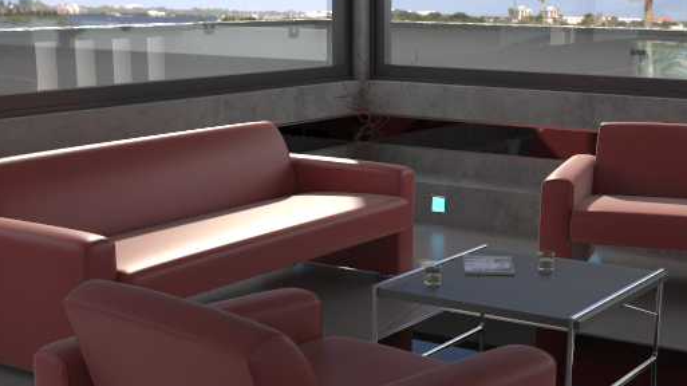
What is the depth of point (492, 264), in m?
5.548
